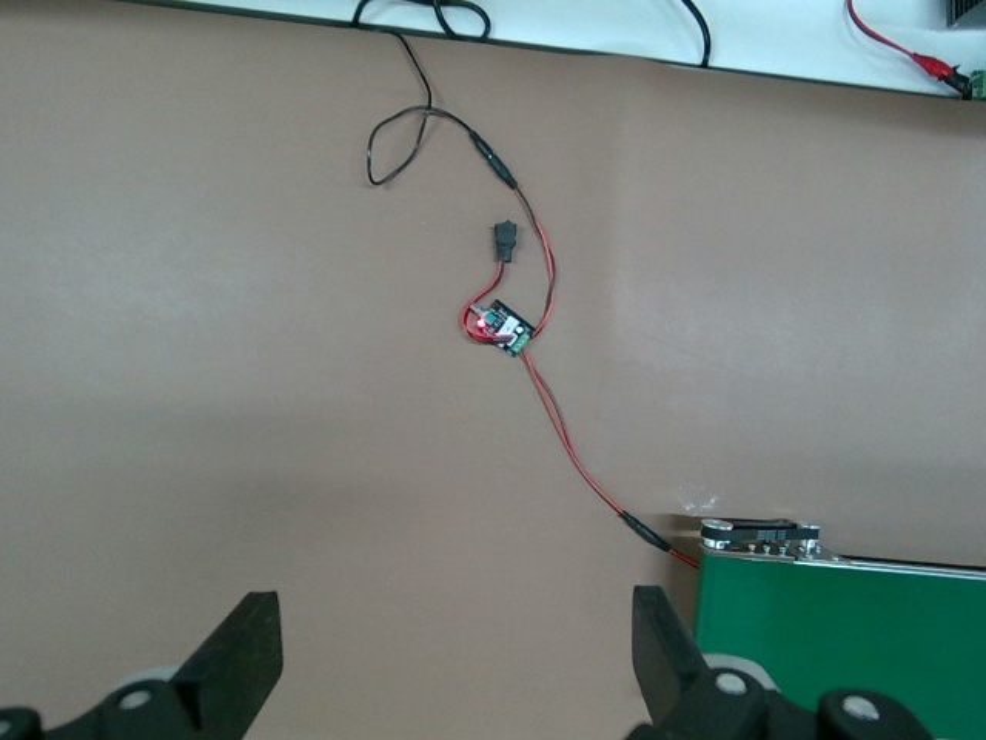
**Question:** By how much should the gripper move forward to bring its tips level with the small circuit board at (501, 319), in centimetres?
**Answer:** around 42.2 cm

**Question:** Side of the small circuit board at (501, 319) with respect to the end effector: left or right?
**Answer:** right

